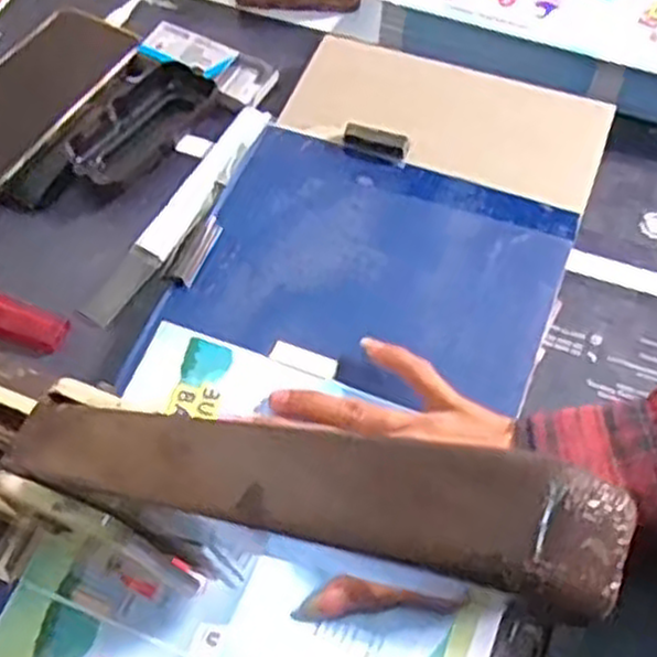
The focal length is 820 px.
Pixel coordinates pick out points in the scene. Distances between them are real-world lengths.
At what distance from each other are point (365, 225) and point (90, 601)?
25.5cm

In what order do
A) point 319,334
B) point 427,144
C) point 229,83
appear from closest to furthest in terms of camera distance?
point 319,334
point 427,144
point 229,83

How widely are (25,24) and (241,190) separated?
0.863 feet

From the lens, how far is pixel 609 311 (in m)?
0.492

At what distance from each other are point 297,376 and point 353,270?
0.075m

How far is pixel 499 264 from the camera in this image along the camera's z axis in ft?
1.575

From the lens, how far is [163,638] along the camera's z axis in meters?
0.388

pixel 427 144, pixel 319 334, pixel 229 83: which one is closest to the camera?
pixel 319 334

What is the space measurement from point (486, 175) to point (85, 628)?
33.9 cm

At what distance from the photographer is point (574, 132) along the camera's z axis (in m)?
0.526

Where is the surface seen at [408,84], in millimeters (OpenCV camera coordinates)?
(54, -164, 548)

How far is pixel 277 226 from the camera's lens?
496 mm

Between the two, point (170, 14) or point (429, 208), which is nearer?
point (429, 208)

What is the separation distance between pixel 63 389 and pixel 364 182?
26.0 centimetres

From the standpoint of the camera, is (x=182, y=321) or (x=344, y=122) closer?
(x=182, y=321)

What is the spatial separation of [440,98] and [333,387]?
0.219 m

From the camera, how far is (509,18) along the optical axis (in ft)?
1.787

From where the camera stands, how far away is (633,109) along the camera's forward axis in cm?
55.1

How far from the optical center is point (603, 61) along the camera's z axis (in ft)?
1.736

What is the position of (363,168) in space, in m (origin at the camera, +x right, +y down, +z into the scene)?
(0.022, -0.101, 0.515)

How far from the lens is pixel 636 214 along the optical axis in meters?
0.520

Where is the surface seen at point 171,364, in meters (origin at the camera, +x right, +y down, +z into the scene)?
(-0.087, 0.020, 0.456)

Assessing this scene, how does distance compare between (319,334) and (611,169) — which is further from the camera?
(611,169)
